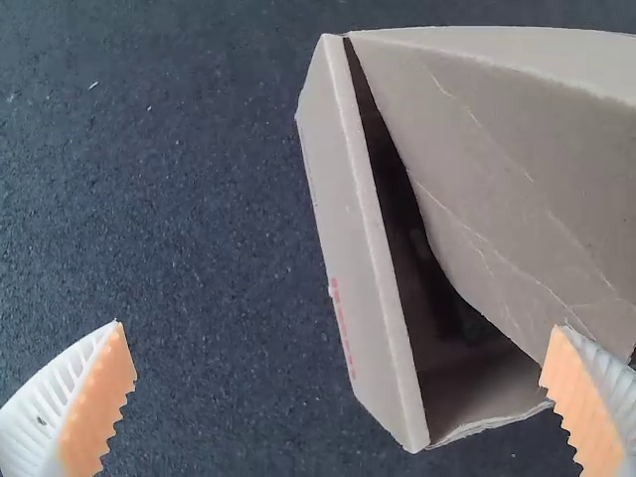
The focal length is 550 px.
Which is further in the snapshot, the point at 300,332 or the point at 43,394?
the point at 300,332

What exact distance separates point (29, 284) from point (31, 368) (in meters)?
0.04

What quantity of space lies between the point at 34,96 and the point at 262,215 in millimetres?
133

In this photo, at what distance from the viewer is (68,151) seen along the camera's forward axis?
21.9 centimetres

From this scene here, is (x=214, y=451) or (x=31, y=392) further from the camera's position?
(x=214, y=451)

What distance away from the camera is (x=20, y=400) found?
0.294ft

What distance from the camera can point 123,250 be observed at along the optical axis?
0.22 m

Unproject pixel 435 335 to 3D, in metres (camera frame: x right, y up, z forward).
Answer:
(0.041, -0.039, 0.239)

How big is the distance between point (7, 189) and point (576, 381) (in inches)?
9.52

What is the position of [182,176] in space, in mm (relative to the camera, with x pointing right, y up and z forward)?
(-70, 31, 228)

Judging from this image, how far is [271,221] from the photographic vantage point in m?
0.23

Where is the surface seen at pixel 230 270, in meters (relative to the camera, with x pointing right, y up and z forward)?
(-0.048, -0.009, 0.228)

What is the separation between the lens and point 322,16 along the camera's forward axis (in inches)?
9.75

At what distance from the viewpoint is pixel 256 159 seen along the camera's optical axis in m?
0.23

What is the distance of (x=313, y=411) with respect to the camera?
0.750 ft

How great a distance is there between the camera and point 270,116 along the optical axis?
238mm

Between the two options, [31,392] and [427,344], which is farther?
[427,344]

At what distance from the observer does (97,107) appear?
8.81 inches

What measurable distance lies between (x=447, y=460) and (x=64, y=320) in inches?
7.39

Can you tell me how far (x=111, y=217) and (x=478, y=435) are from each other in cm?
19.6
